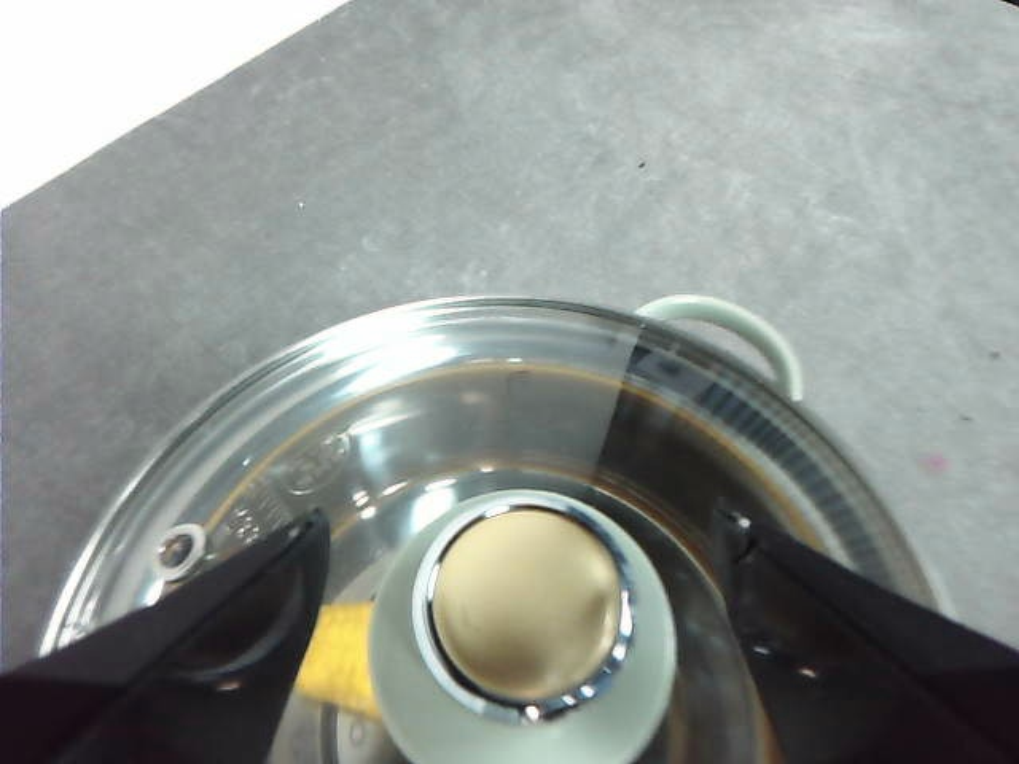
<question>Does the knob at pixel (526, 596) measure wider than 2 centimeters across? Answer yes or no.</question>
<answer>yes</answer>
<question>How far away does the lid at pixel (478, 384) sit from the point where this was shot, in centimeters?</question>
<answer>It's roughly 26.1 centimeters from the lens.</answer>
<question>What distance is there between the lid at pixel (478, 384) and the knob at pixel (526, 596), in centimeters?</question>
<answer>It comes to 12.1 centimeters.</answer>
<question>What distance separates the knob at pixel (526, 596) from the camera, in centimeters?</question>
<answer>Around 14.9 centimeters.</answer>
